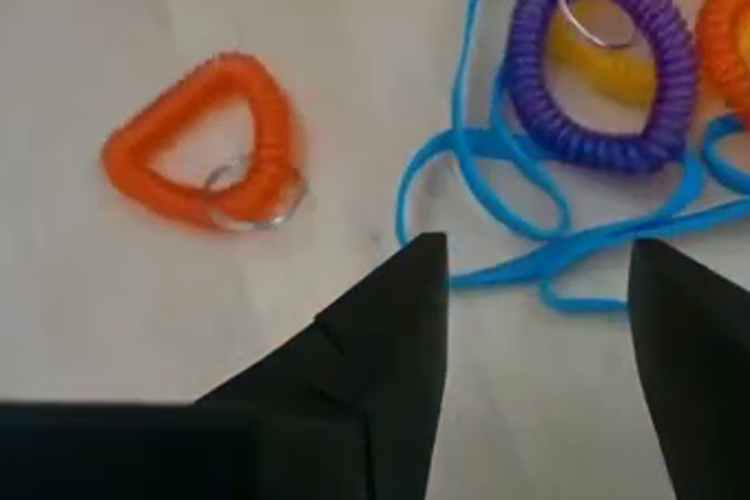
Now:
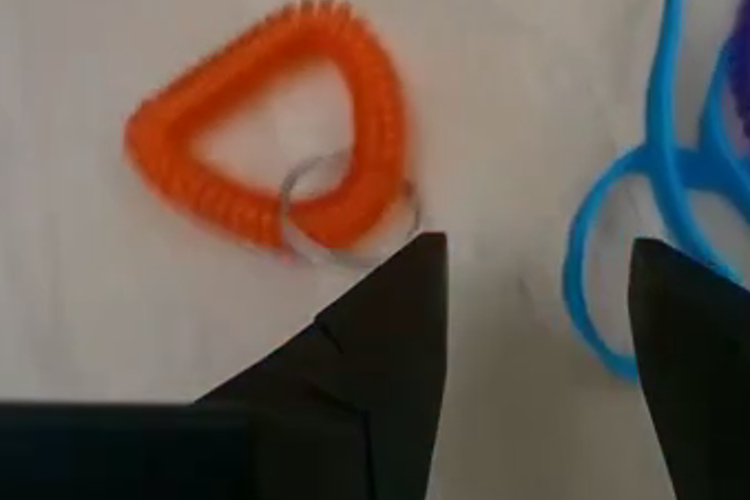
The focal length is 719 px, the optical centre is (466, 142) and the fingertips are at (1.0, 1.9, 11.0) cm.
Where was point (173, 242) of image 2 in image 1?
[137, 230]
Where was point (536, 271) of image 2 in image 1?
[382, 223]
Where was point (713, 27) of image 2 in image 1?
[499, 44]
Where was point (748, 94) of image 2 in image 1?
[515, 87]
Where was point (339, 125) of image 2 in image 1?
[246, 137]
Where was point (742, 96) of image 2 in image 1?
[511, 89]
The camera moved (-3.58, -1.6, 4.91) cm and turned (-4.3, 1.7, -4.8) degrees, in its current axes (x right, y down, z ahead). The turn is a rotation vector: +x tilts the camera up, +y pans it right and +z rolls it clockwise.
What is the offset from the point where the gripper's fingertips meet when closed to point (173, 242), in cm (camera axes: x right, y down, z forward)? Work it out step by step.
Same point in image 1: (137, 230)
Lens distortion: small
Without the rotation = (137, 230) rotated by (4.3, -1.7, 4.8) degrees = (109, 148)
Disparity in y = 148 - 242 = -94 px
Pixels from centre = 148 - 142 = 6 px
Depth = (focal length * move down - pixels from centre * move ahead) / disparity = (719 * (-1.6) - 6 * 4.91) / (-94) = (-1150.4 - 29.46) / (-94) = -1179.86 / (-94) = 12.6 cm
Right of the camera = (x - centre x) * depth / focal length = (173 - 466) * 12.6 / 719 = -5.1 cm
Down from the camera = (y - centre y) * depth / focal length = (242 - 142) * 12.6 / 719 = 1.8 cm
Offset = (right, down, depth) - fingertips = (-5.1, 1.8, 12.6) - (1.0, 1.9, 11.0) = (-6.1, -0.1, 1.6) cm
Between the fingers? no
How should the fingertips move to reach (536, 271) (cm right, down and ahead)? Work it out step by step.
Same point in image 1: (382, 223)
Lens distortion: small
Without the rotation = (382, 223) rotated by (4.3, -1.7, 4.8) degrees = (357, 161)
Disparity in x = 357 - 536 = -179 px
Pixels from centre = 357 - 466 = -109 px
Depth = (focal length * move right - pixels from centre * move ahead) / disparity = (719 * (-3.58) - (-109) * 4.91) / (-179) = (-2574.02 - (-535.19)) / (-179) = -2038.83 / (-179) = 11.4 cm
Right of the camera = (x - centre x) * depth / focal length = (536 - 466) * 11.4 / 719 = 1.1 cm
Down from the camera = (y - centre y) * depth / focal length = (271 - 142) * 11.4 / 719 = 2.0 cm
Offset = (right, down, depth) - fingertips = (1.1, 2.0, 11.4) - (1.0, 1.9, 11.0) = (0.1, 0.1, 0.4) cm
Between the fingers? yes
